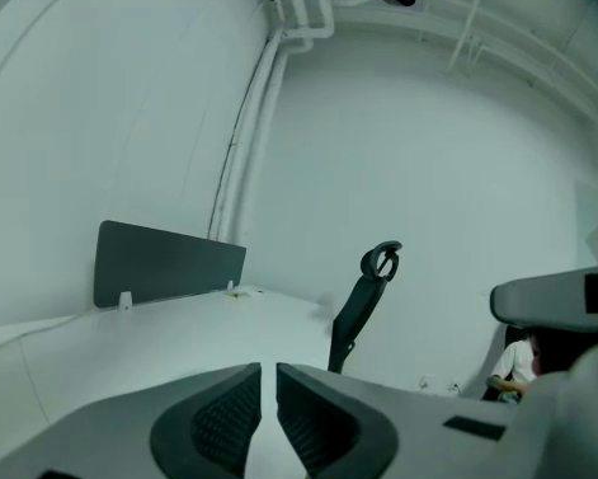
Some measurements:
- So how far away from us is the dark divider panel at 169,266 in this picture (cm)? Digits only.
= 57.0
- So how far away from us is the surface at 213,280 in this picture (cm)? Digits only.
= 83.4
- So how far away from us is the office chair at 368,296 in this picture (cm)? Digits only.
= 60.3
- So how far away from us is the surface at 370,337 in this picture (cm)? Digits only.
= 112.2
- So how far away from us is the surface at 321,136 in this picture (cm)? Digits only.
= 131.1
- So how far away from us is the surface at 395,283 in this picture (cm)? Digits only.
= 114.8
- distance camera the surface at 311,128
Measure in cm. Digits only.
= 132.3
